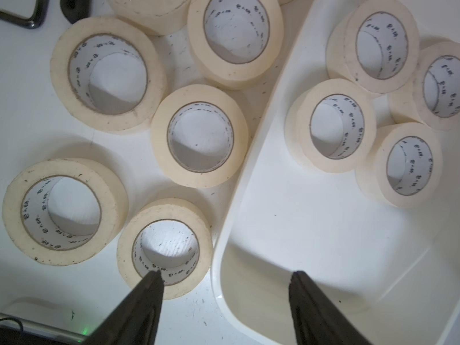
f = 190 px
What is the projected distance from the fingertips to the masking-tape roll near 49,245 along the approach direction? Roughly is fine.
Approx. 10 cm.

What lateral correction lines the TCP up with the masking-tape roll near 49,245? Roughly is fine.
20 cm to the left.

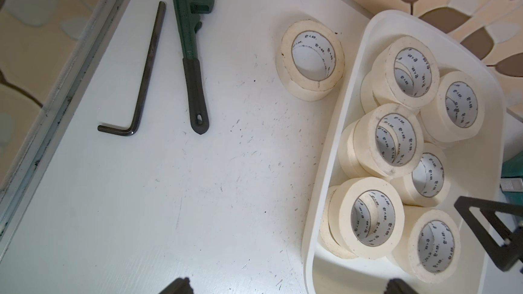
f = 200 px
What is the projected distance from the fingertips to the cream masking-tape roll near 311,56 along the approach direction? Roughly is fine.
Approx. 37 cm.

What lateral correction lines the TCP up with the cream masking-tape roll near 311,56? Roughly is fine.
4 cm to the right.

